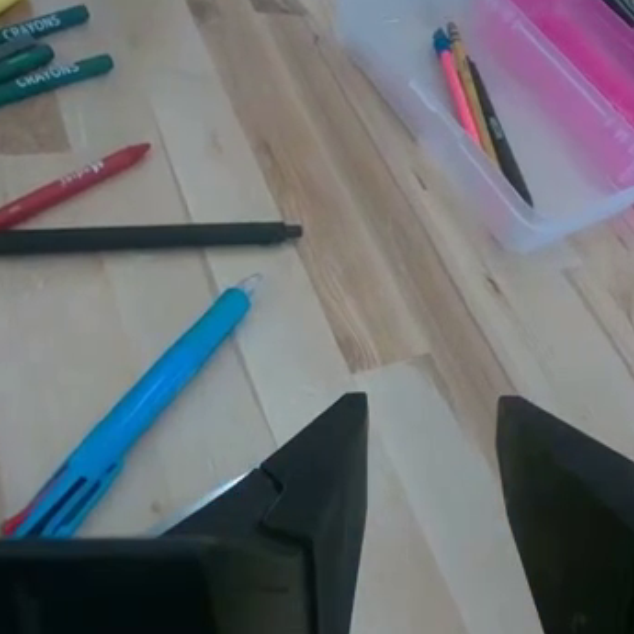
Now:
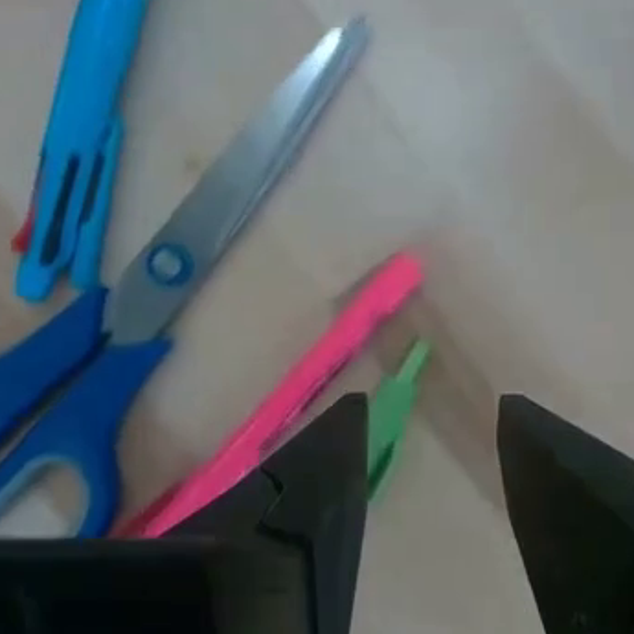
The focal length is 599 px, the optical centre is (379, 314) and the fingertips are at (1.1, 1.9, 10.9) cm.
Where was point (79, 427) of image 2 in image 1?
out of view
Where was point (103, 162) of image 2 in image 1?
[98, 487]
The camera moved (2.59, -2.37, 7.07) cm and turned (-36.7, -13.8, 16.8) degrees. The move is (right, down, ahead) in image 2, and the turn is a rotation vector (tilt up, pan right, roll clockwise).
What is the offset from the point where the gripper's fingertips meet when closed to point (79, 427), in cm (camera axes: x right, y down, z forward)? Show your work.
Same point in image 1: out of view, so can't triangulate
Depth by eye ≈ 14.7 cm
Right of the camera = (x - centre x) × depth / focal length = (79 - 379) × 14.7 / 599 = -7.4 cm
Down from the camera = (y - centre y) × depth / focal length = (427 - 314) × 14.7 / 599 = 2.8 cm
From the fingertips = (right, down, depth) - fingertips = (-7.4, 2.8, 14.7) - (1.1, 1.9, 10.9) = (-8.5, 0.9, 3.8) cm
If I closed now, would that point be between the fingertips? no
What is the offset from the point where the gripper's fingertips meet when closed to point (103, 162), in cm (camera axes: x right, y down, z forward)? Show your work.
Same point in image 1: (98, 487)
Lens distortion: small
Without the rotation = (98, 487) rotated by (36.7, 13.8, -16.8) degrees = (263, 144)
Disparity in x = 263 - 103 = 160 px
Pixels from centre = 263 - 379 = -116 px
Depth = (focal length × move right - pixels from centre × move ahead) / disparity = (599 × 2.59 - (-116) × 7.07) / 160 = (1551.41 - (-820.12)) / 160 = 2371.53 / 160 = 14.8 cm
Right of the camera = (x - centre x) × depth / focal length = (103 - 379) × 14.8 / 599 = -6.8 cm
Down from the camera = (y - centre y) × depth / focal length = (162 - 314) × 14.8 / 599 = -3.8 cm
From the fingertips = (right, down, depth) - fingertips = (-6.8, -3.8, 14.8) - (1.1, 1.9, 10.9) = (-7.9, -5.7, 3.9) cm
If I closed now, would that point be between the fingertips? no
